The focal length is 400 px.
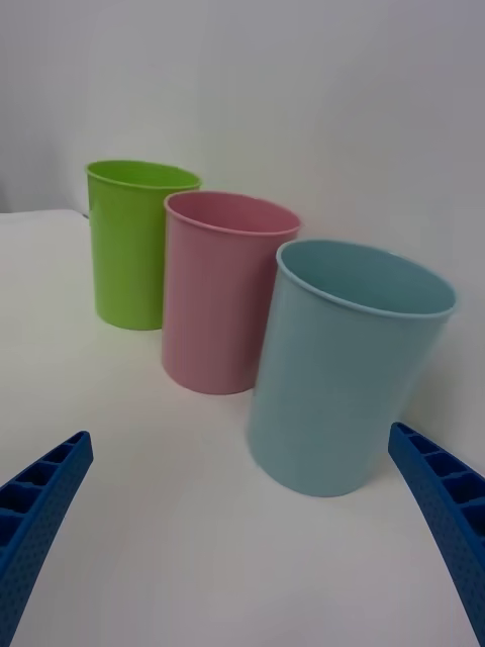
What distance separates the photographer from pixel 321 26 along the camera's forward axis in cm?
45.9

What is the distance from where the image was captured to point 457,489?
11.0 cm

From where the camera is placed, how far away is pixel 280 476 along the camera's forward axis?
411mm

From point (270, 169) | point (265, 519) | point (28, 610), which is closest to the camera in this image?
point (28, 610)

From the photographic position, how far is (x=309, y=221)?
54.6 cm

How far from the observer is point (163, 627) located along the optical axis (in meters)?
0.290

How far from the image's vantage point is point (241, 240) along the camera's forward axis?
15.89 inches

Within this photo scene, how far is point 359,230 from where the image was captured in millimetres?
500

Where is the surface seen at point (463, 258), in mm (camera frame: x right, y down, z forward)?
(242, -74, 425)

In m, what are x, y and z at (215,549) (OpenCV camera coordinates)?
(-0.020, 0.195, 0.345)

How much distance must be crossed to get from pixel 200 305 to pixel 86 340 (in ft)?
0.716

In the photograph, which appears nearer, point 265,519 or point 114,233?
point 265,519

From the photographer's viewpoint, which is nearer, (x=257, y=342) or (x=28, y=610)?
(x=28, y=610)

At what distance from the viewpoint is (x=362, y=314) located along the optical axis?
0.962ft

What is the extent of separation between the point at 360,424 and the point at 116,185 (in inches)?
15.66

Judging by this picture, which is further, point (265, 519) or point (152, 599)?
point (265, 519)

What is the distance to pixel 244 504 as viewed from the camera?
0.387 meters

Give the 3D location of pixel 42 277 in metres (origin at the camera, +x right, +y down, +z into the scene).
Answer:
(-0.351, -0.088, 0.710)

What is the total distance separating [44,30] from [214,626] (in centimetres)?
109.0

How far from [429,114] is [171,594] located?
511 millimetres

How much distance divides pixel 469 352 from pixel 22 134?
1167 millimetres

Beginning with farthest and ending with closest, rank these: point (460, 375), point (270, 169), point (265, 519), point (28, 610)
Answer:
point (270, 169) > point (460, 375) > point (265, 519) > point (28, 610)

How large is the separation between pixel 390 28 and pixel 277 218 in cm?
23.1
